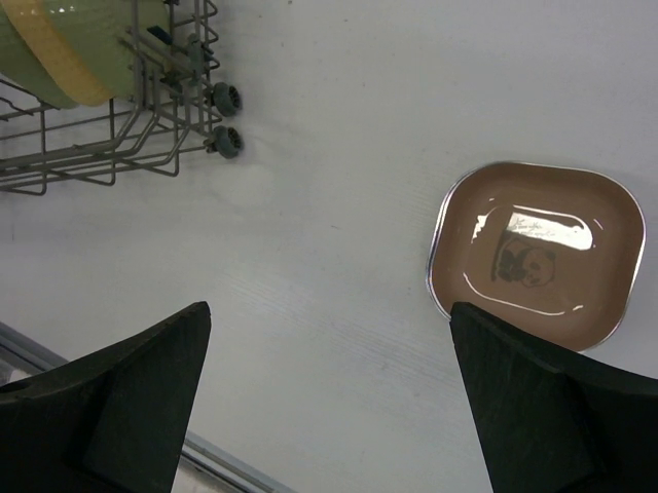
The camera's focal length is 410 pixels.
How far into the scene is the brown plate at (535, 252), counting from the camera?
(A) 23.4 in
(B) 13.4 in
B

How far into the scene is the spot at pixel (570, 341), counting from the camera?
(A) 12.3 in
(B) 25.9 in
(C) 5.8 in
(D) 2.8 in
A

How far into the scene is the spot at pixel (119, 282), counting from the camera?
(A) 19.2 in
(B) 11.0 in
A

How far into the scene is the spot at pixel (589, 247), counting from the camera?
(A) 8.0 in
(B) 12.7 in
B

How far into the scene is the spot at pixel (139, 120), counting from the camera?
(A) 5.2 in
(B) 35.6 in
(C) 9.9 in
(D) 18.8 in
D

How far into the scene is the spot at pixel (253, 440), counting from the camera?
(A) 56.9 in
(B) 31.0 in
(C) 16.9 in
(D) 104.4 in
C

